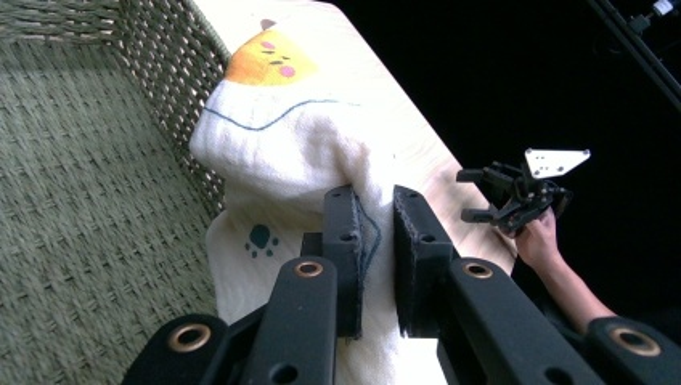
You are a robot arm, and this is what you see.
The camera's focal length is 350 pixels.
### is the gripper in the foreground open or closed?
it's partly open, with a narrow gap between its jaws.

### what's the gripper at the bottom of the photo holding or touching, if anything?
it looks to have a fold of the white printed cloth between its jaws.

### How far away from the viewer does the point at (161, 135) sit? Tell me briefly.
297 millimetres, roughly.

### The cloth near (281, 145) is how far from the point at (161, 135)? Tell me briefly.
My estimate is 229 millimetres.

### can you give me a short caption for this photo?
a black gripper reaches down to a white printed cloth beside a woven basket.

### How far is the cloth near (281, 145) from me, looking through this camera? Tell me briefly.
114 millimetres, roughly.

